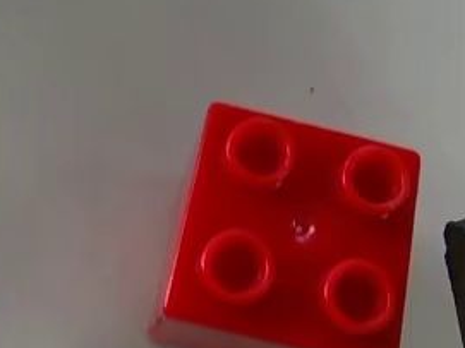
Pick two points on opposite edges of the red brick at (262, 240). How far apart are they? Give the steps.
Physical size ≈ 3.2 cm
Opposite edges: (182, 221), (408, 275)
Size in the image = √((408 - 182)² + (275 - 221)²) = 232 px
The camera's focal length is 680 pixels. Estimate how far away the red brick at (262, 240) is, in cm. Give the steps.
Distance = focal length · physical size / size in the image = 680 · 3.2 / 232 = 9.4 cm
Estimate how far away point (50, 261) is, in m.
0.12
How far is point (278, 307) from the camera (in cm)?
9.1
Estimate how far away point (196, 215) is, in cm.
9.5
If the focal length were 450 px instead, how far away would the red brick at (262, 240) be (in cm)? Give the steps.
Distance = focal length · physical size / size in the image = 450 · 3.2 / 232 = 6.2 cm
